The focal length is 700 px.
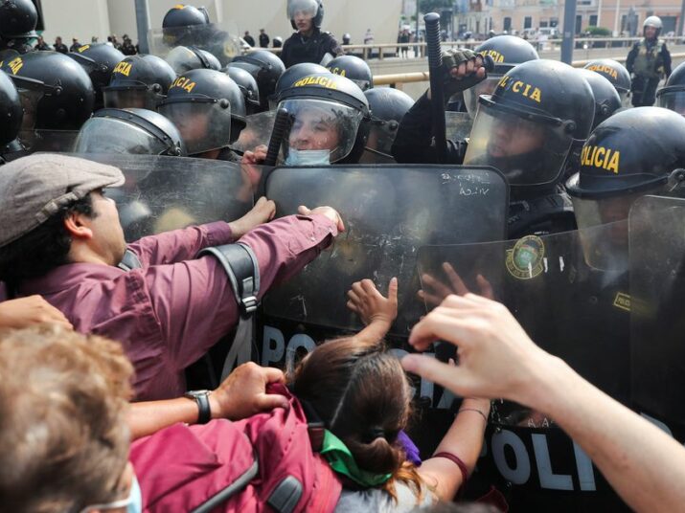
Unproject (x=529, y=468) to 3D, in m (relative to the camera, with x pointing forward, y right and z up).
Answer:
(2.04, 0.54, -0.61)

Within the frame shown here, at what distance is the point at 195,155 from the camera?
385 cm

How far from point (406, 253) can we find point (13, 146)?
2.98 m

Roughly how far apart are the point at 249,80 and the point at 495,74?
6.72ft

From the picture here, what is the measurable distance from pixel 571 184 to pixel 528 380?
161 cm

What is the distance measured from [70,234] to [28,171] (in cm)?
18

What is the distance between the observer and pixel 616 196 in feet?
7.57

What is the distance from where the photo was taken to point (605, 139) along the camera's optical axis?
2.43m

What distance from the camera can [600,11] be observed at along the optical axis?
64211 mm

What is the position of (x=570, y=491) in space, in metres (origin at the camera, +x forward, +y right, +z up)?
(1.98, 0.64, -0.66)

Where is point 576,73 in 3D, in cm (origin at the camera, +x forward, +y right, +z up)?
(303, 100, 79)

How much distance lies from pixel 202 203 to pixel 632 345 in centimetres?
152

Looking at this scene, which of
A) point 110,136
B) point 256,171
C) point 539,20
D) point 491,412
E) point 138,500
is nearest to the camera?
point 138,500

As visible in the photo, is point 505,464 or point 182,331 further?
point 505,464

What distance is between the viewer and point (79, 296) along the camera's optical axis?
1681 mm

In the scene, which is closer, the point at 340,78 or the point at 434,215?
the point at 434,215

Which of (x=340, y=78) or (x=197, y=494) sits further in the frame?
(x=340, y=78)

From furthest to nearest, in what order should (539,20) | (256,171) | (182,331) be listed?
(539,20) → (256,171) → (182,331)

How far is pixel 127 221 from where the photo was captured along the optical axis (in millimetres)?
2552

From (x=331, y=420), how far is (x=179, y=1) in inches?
890

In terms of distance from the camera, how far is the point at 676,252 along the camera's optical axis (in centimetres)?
173

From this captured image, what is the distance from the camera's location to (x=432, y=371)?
3.58ft

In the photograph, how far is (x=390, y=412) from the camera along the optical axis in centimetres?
153
